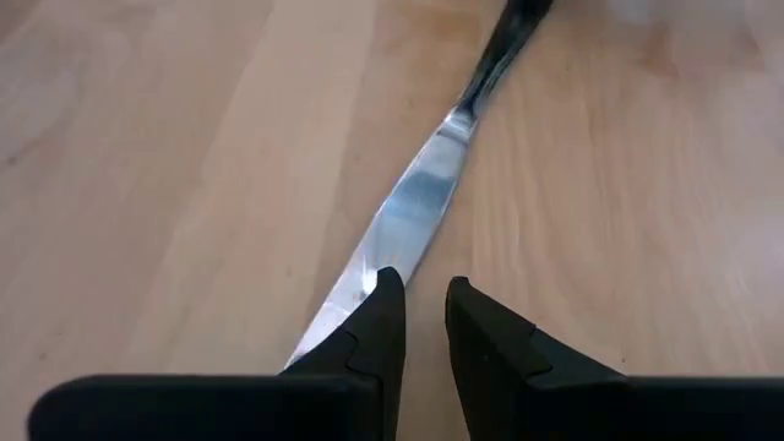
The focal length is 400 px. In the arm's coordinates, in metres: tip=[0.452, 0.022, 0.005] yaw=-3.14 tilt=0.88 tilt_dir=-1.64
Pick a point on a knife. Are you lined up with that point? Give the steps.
Knife: at (409, 214)
Spot straight below the gripper: (426, 305)
Gap right in the picture ~ -0.005 m
Gap up in the picture ~ 0.030 m
Picture right, in the arm's axes = (cos(yaw), sin(yaw)) = (cos(-3.14), sin(-3.14)) = (-1.000, -0.002)
Picture up, in the arm's axes = (-sin(yaw), cos(yaw)) = (0.002, -1.000)
Move = gap right * picture right + gap up * picture up = -0.005 * (-1.000, -0.002) + 0.030 * (0.002, -1.000) = (0.005, -0.030) m
Goal = tip + move = (0.452, 0.022) + (0.005, -0.030) = (0.457, -0.008) m
Length of the move = sqrt(0.005**2 + (-0.030)**2) = 0.030 m
Lined up (within 0.02 m)? 0.030 >= 0.02, so no
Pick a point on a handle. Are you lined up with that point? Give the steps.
Handle: at (512, 30)
Spot straight below the gripper: (426, 305)
Gap right in the picture ~ 0.042 m
Gap up in the picture ~ 0.124 m
Picture right, in the arm's axes = (cos(yaw), sin(yaw)) = (cos(-3.14), sin(-3.14)) = (-1.000, -0.002)
Picture up, in the arm's axes = (-sin(yaw), cos(yaw)) = (0.002, -1.000)
Move = gap right * picture right + gap up * picture up = 0.042 * (-1.000, -0.002) + 0.124 * (0.002, -1.000) = (-0.042, -0.124) m
Goal = tip + move = (0.452, 0.022) + (-0.042, -0.124) = (0.410, -0.102) m
Length of the move = sqrt((-0.042)**2 + (-0.124)**2) = 0.131 m
Lined up (within 0.02 m)? 0.131 >= 0.02, so no
